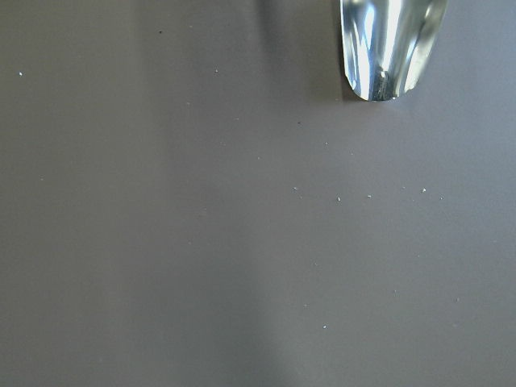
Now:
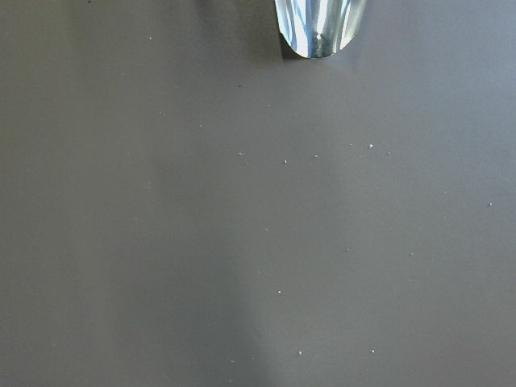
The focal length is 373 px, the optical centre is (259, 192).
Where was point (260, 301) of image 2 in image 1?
[305, 335]
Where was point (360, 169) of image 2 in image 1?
[412, 212]
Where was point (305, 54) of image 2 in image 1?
[367, 94]
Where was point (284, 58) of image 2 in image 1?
[344, 99]
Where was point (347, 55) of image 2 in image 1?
[406, 100]
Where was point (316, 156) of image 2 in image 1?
[369, 196]
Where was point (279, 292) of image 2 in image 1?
[324, 327]
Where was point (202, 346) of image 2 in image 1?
[245, 374]
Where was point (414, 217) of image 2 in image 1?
[462, 263]
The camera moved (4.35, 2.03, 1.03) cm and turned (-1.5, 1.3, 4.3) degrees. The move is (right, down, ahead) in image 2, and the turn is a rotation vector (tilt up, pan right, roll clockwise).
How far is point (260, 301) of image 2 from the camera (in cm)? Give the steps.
In image 1: (305, 335)
Lens distortion: small
With the camera's turn undone = (305, 335) rotated by (1.5, -1.3, -4.3) degrees = (306, 320)
Parallax in x = 306 - 260 = 46 px
Pixels from centre = 306 - 259 = 47 px
Depth = (focal length * move right - pixels from centre * move ahead) / parallax = (373 * 4.35 - 47 * 1.03) / 46 = (1622.55 - 48.41) / 46 = 1574.14 / 46 = 34.2 cm
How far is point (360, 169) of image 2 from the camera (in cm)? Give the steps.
In image 1: (412, 212)
Lens distortion: small
With the camera's turn undone = (412, 212) rotated by (1.5, -1.3, -4.3) degrees = (403, 191)
Parallax in x = 403 - 360 = 43 px
Pixels from centre = 403 - 259 = 144 px
Depth = (focal length * move right - pixels from centre * move ahead) / parallax = (373 * 4.35 - 144 * 1.03) / 43 = (1622.55 - 148.32) / 43 = 1474.23 / 43 = 34.3 cm
